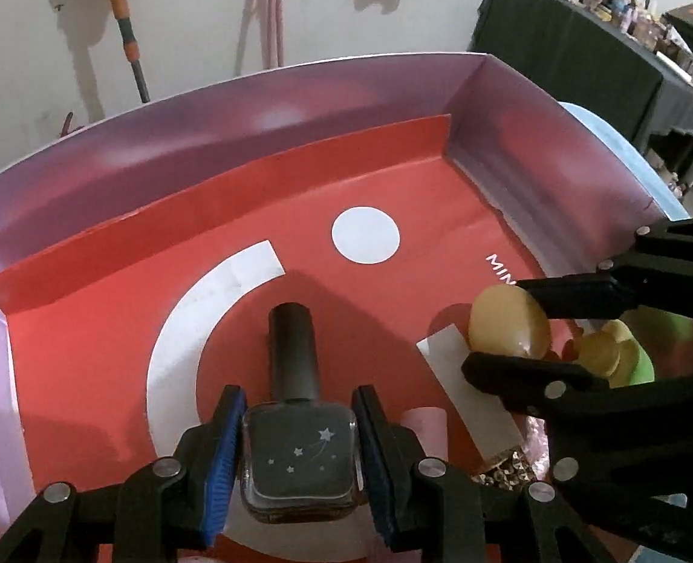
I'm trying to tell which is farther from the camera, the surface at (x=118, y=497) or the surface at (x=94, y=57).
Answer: the surface at (x=94, y=57)
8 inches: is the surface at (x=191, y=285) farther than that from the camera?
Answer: no
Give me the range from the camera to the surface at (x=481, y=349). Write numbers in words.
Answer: five inches
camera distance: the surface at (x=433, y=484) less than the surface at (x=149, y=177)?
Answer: yes
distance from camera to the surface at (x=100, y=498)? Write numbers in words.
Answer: two inches
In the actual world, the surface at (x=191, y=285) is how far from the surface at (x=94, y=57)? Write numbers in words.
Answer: thirty-eight inches
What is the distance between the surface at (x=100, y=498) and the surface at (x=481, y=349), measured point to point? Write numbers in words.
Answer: five inches
